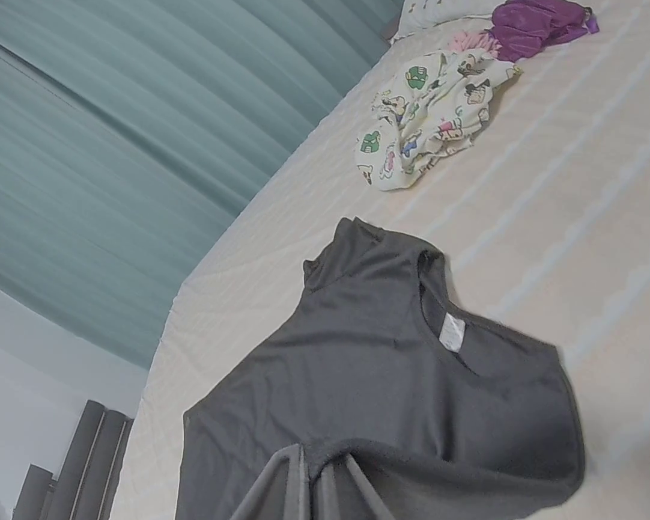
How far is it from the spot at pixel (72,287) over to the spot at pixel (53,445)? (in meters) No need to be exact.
My estimate is 1.16 m.

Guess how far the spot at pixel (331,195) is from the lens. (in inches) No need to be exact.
The camera is 28 in from the spot at pixel (331,195).

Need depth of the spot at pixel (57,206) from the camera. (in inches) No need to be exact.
Depth: 60 in.

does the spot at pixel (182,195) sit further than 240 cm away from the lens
nope

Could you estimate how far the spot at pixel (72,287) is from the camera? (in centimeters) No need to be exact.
Around 183 cm.

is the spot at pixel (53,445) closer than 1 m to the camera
nope

